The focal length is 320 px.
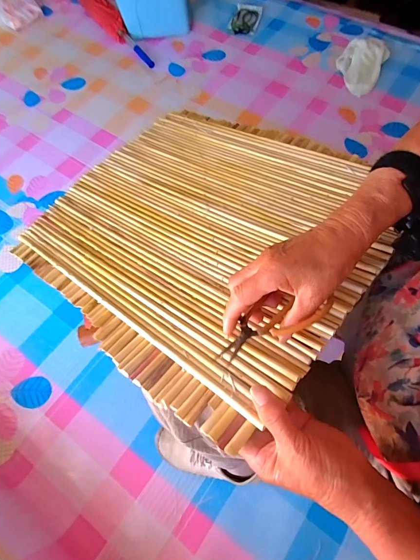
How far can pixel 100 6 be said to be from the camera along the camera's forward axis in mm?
1179

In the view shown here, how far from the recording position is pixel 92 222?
0.506 metres

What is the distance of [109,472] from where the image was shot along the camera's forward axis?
686 mm

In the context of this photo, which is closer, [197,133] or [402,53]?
[197,133]

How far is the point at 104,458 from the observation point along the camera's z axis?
69.5cm

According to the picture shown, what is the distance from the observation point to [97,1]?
1184 millimetres

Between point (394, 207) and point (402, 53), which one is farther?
point (402, 53)

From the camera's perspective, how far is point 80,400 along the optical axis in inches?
29.12

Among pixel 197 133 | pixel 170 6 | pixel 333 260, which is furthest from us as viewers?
pixel 170 6

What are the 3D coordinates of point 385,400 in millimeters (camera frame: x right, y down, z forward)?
(162, 111, 282)

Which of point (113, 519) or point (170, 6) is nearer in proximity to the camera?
point (113, 519)

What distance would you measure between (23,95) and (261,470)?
1334 mm

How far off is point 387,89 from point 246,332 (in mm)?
1085

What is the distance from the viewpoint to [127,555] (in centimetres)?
61.7

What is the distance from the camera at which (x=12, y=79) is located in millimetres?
1178

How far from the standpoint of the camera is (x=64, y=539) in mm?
627

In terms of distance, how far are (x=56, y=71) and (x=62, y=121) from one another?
276 millimetres

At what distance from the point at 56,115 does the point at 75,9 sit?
56.6 cm

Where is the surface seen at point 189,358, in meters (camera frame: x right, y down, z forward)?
(-0.018, 0.078, 0.323)

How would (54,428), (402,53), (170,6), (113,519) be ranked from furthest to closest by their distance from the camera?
(170,6)
(402,53)
(54,428)
(113,519)

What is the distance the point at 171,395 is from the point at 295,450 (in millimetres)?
124

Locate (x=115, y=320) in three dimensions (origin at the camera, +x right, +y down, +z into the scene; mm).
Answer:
(-107, 47, 383)

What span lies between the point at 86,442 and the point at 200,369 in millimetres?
529
